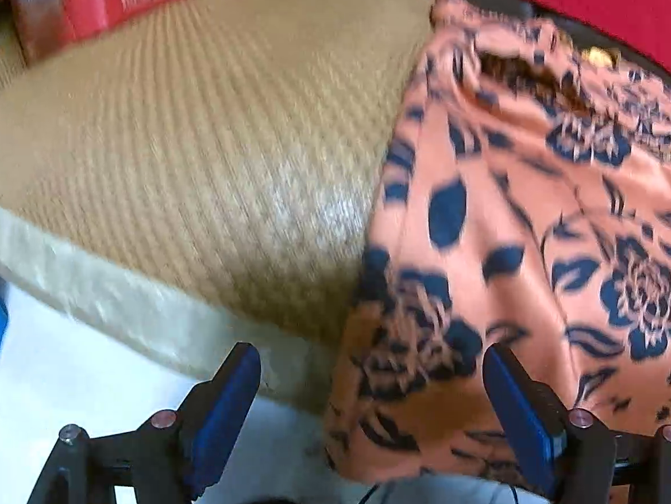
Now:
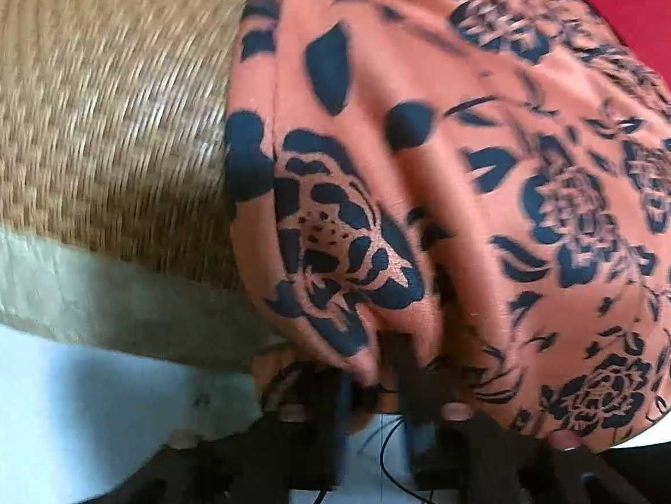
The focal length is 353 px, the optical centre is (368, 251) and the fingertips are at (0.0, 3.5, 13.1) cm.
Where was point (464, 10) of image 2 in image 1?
[560, 129]
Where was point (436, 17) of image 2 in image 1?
[536, 139]
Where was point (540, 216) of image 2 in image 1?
[617, 307]
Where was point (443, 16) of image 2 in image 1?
[542, 138]
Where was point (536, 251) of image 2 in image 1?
[613, 335]
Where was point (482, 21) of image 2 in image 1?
[575, 136]
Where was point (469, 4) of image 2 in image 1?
[565, 123]
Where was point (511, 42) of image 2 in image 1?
[598, 152]
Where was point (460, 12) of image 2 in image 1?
[556, 131]
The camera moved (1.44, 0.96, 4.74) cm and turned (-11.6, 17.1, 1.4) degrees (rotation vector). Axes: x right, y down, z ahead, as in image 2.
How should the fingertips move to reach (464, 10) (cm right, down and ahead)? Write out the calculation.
Same point in image 1: (560, 129)
Lens distortion: too large to triangulate
Depth by eye ≈ 13.5 cm
Right of the camera ≈ 4.6 cm
Down from the camera ≈ -11.4 cm
Offset = (right, down, depth) - fingertips = (4.6, -11.4, 13.5) - (0.0, 3.5, 13.1) = (4.6, -14.9, 0.4) cm
Would the fingertips close on that exact spot? no
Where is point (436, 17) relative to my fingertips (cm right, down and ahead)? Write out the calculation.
Same point in image 1: (536, 139)
Lens distortion: too large to triangulate
Depth by eye ≈ 13.3 cm
Right of the camera ≈ 3.1 cm
Down from the camera ≈ -10.6 cm
Offset = (right, down, depth) - fingertips = (3.1, -10.6, 13.3) - (0.0, 3.5, 13.1) = (3.1, -14.1, 0.2) cm
Would the fingertips close on that exact spot? no
